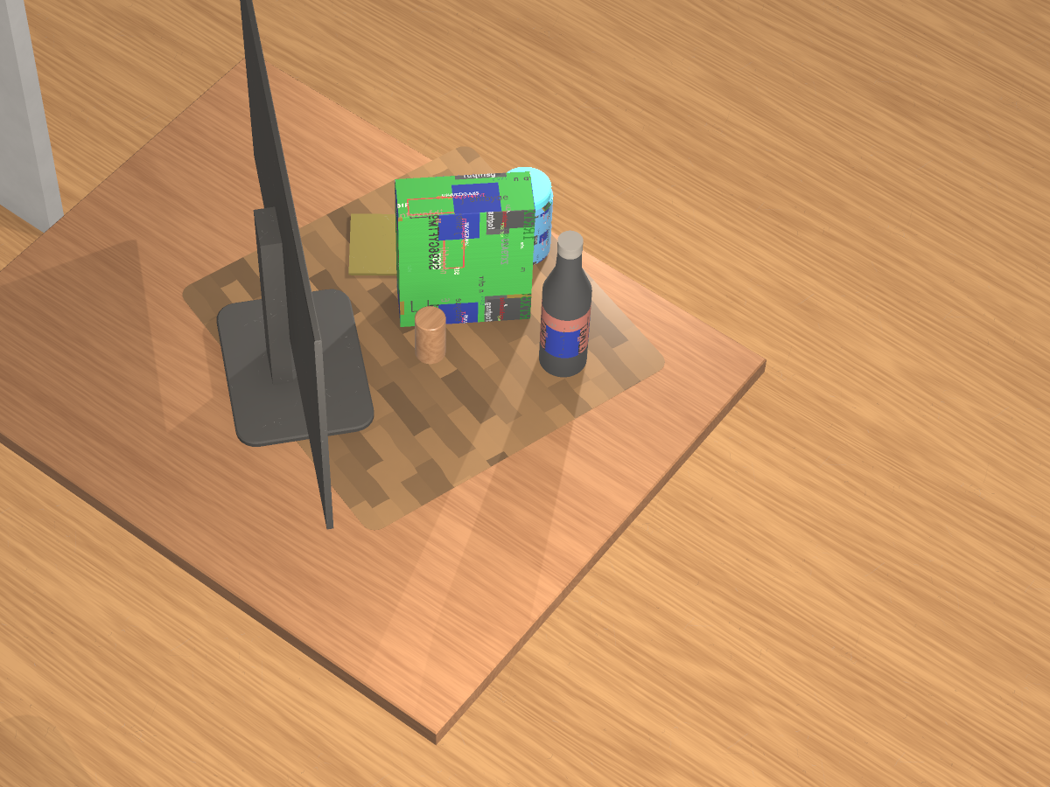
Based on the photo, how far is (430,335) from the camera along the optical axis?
310.6cm

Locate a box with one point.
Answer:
[465,247]

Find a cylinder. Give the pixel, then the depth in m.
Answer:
(430, 335), 3.106 m

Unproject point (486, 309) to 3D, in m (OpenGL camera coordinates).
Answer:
(-0.049, 0.105, -3.177)

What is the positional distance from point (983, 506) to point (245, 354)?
1.38m

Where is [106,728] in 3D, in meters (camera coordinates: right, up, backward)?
(-0.614, -0.492, -3.719)

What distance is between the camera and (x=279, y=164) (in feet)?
9.09

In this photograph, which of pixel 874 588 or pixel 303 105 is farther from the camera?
pixel 874 588

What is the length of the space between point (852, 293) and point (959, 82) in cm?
53.3

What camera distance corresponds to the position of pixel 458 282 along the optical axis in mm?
3125

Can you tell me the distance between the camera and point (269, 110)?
2817mm

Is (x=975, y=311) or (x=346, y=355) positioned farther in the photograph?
(x=975, y=311)

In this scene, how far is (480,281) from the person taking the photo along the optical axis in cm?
312.8

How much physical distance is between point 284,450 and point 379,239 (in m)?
0.35

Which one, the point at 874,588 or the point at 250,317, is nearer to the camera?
the point at 250,317

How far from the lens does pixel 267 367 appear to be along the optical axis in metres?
3.13

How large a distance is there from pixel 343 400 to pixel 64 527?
971 millimetres

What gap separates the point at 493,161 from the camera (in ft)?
14.38

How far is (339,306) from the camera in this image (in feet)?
10.47
